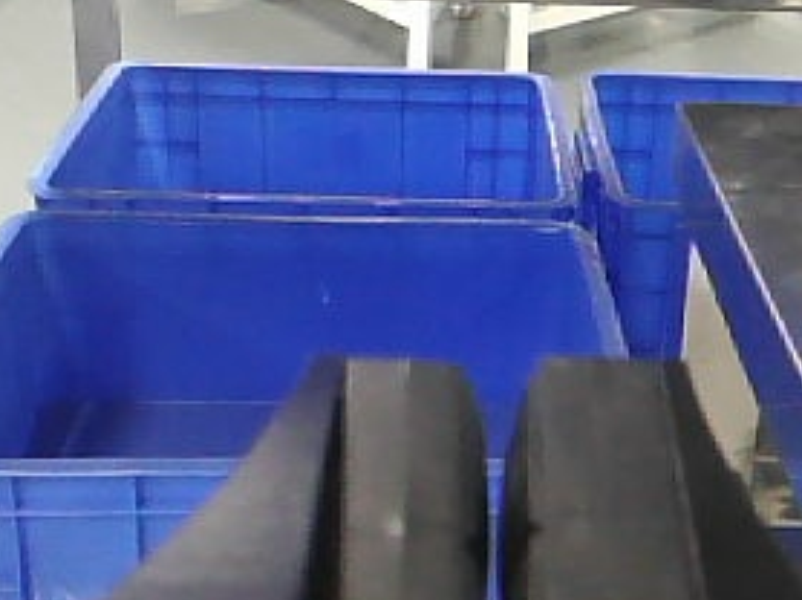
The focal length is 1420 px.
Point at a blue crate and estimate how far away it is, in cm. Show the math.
Position in the image: (171, 139)
Endpoints: (62, 136), (564, 147)
Span in pixels = √((564 - 62)² + (147 - 136)²) = 502 px
Actual span ≈ 43.8 cm
Distance from the camera = focal length · actual span / span in pixels = 1420 · 43.8 / 502 = 123.9 cm
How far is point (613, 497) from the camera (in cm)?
9.7
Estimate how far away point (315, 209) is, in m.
1.08
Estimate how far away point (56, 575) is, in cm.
77.1
